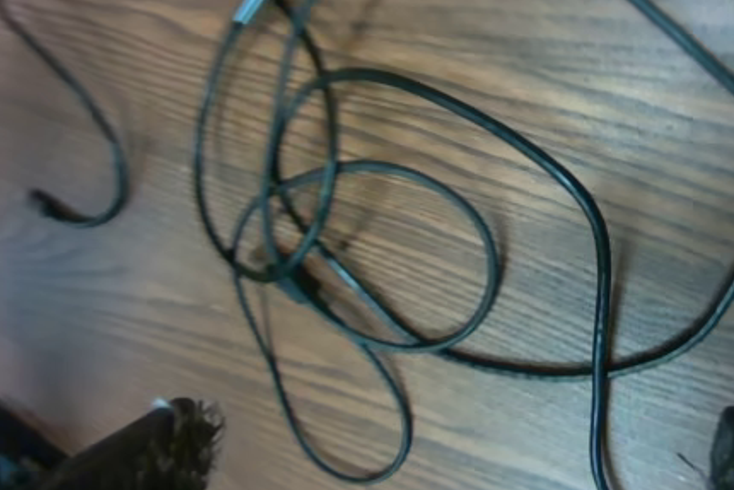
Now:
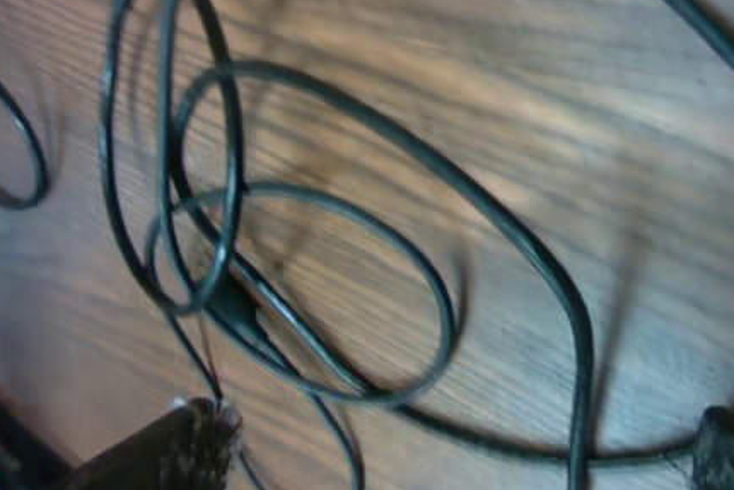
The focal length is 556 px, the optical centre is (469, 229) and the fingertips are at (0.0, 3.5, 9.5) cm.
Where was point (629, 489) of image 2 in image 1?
[639, 387]
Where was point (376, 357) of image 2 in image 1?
[428, 311]
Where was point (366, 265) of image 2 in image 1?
[422, 233]
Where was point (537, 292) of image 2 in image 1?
[563, 235]
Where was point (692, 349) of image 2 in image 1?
[679, 262]
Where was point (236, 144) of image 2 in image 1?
[331, 131]
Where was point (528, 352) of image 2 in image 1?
[556, 285]
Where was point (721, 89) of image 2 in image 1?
[684, 72]
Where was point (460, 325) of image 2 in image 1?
[500, 271]
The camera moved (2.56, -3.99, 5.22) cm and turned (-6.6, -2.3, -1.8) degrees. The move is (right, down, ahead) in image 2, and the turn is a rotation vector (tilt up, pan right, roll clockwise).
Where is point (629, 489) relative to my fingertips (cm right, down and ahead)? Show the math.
In image 1: (639, 387)
Lens distortion: small
Corrected for the turn = (639, 387) rotated by (6.6, 2.3, 1.8) degrees = (655, 327)
Shift in y = 327 - 489 = -162 px
Pixels from centre = 327 - 229 = 98 px
Depth = (focal length * move down - pixels from centre * move ahead) / shift = (556 * (-3.99) - 98 * 5.22) / (-162) = (-2218.44 - 511.56) / (-162) = -2730 / (-162) = 16.9 cm
Right of the camera = (x - centre x) * depth / focal length = (629 - 469) * 16.9 / 556 = 4.9 cm
Down from the camera = (y - centre y) * depth / focal length = (489 - 229) * 16.9 / 556 = 7.9 cm
From the fingertips = (right, down, depth) - fingertips = (4.9, 7.9, 16.9) - (0.0, 3.5, 9.5) = (4.9, 4.4, 7.4) cm
Would closing now pinch that exact spot? no
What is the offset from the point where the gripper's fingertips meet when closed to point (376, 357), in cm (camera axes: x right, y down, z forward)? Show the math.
In image 1: (428, 311)
Lens distortion: small
Corrected for the turn = (428, 311) rotated by (6.6, 2.3, 1.8) degrees = (449, 245)
Shift in y = 245 - 357 = -112 px
Pixels from centre = 245 - 229 = 16 px
Depth = (focal length * move down - pixels from centre * move ahead) / shift = (556 * (-3.99) - 16 * 5.22) / (-112) = (-2218.44 - 83.52) / (-112) = -2301.96 / (-112) = 20.6 cm
Right of the camera = (x - centre x) * depth / focal length = (376 - 469) * 20.6 / 556 = -3.4 cm
Down from the camera = (y - centre y) * depth / focal length = (357 - 229) * 20.6 / 556 = 4.7 cm
From the fingertips = (right, down, depth) - fingertips = (-3.4, 4.7, 20.6) - (0.0, 3.5, 9.5) = (-3.4, 1.2, 11.1) cm
Would closing now pinch that exact spot? no
